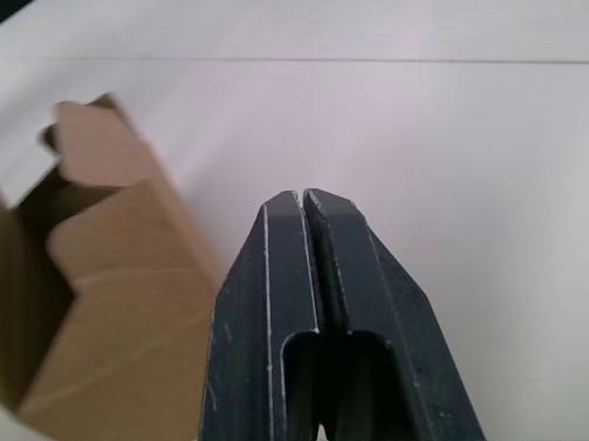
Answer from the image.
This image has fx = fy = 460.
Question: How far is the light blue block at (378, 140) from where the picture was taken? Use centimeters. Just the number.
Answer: Light blue block not found

